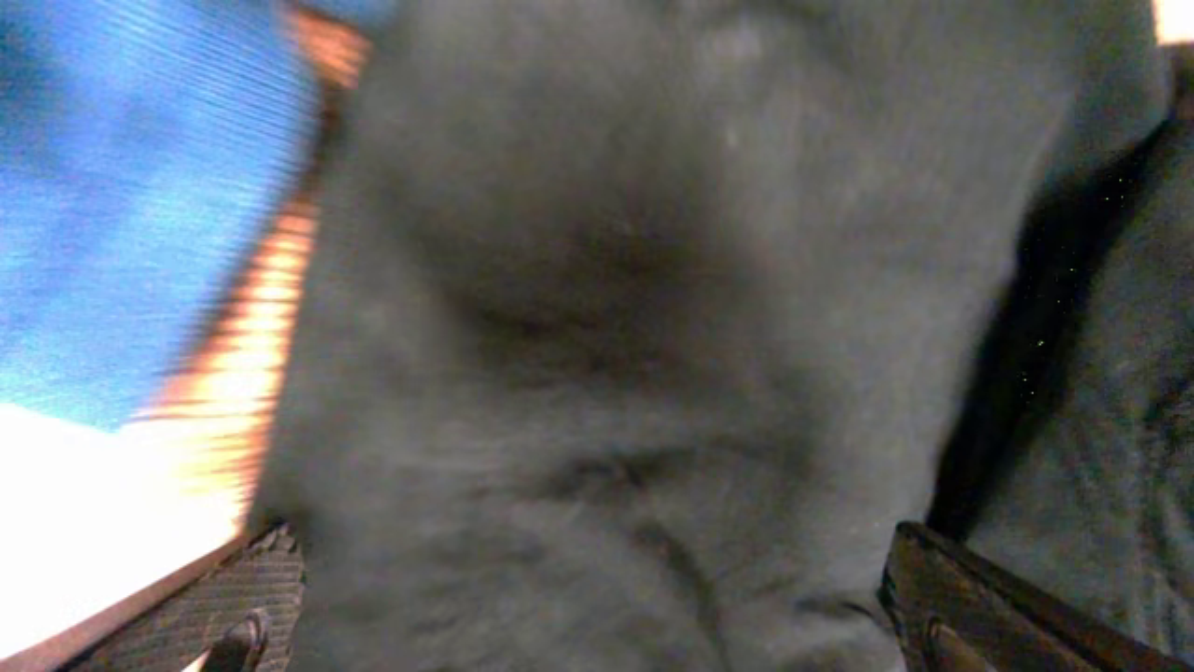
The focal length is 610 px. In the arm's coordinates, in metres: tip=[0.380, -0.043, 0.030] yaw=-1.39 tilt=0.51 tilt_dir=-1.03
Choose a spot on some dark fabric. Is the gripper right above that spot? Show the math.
Dark fabric: pixel (545, 383)
Going straight down, the gripper lands at: (493, 432)
Error right in the picture: about 0.014 m
Error up in the picture: about 0.009 m
Picture right, in the arm's axes = (cos(yaw), sin(yaw)) = (cos(-1.39), sin(-1.39)) = (0.180, -0.984)
Picture up, in the arm's axes = (-sin(yaw), cos(yaw)) = (0.984, 0.180)
Move = error right * picture right + error up * picture up = 0.014 * (0.180, -0.984) + 0.009 * (0.984, 0.180) = (0.011, -0.012) m
New position = tip + move = (0.380, -0.043) + (0.011, -0.012) = (0.391, -0.055) m
Distance to move = sqrt(0.011^2 + (-0.012)^2) = 0.016 m
Lined up (within 0.02 m)? 0.016 < 0.02, so yes
